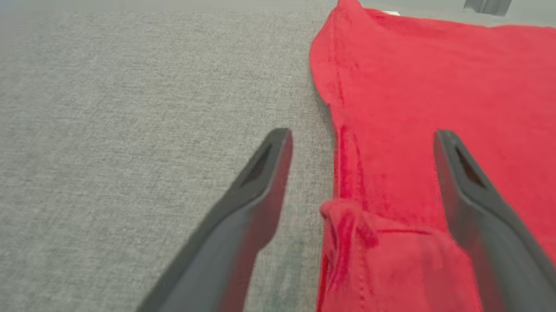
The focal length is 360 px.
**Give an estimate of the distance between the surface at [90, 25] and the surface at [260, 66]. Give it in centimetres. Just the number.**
13.5

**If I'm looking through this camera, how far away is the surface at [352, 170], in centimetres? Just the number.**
14.8

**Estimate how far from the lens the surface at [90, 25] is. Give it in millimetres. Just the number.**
271

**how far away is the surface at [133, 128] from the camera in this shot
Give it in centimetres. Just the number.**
19.3

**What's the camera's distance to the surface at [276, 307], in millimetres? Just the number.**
130

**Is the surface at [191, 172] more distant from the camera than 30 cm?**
no

